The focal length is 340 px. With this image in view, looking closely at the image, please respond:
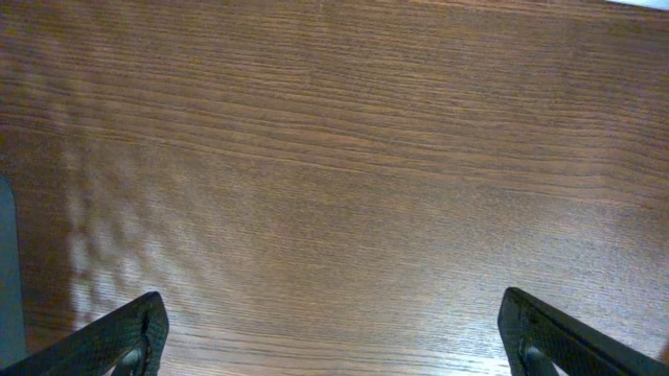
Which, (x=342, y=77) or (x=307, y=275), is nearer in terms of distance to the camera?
(x=342, y=77)

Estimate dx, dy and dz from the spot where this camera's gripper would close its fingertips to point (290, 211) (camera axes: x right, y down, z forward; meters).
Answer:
(-0.031, -0.018, 0.143)

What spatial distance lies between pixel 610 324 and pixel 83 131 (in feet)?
1.300

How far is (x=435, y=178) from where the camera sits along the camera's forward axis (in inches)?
8.79

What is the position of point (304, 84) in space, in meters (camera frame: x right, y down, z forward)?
(-0.020, -0.068, 0.218)

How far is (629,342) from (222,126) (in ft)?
1.048

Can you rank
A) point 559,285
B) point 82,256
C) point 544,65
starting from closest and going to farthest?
1. point 544,65
2. point 559,285
3. point 82,256

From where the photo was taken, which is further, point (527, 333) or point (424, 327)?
point (424, 327)

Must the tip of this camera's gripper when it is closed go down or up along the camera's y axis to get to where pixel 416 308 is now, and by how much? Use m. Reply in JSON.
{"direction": "down", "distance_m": 0.053}

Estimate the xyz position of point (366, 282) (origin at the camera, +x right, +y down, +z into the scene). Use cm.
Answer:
(2.2, 6.7, 24.5)

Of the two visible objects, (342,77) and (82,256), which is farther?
(82,256)

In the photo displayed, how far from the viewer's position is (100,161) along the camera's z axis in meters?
0.244

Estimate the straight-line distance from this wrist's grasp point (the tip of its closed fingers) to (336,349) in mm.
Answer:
186

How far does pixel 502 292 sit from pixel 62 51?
0.347 meters

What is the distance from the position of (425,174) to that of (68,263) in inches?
11.09

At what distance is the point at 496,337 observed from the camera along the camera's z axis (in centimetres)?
24.4

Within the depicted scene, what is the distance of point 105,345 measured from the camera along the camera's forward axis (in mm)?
71

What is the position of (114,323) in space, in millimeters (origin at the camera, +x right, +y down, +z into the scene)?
(-49, 30, 74)

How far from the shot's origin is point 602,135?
208mm

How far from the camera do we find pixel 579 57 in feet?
0.654

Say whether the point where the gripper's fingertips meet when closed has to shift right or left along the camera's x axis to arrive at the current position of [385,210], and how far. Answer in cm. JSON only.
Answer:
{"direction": "right", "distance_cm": 3.4}

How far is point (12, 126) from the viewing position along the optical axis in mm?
245

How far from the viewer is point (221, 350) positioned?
26.8cm

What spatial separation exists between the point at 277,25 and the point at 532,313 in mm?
205

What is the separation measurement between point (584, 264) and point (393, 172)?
0.471 feet

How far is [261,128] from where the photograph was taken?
0.227m

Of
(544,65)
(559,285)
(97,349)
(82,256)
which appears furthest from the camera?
(82,256)
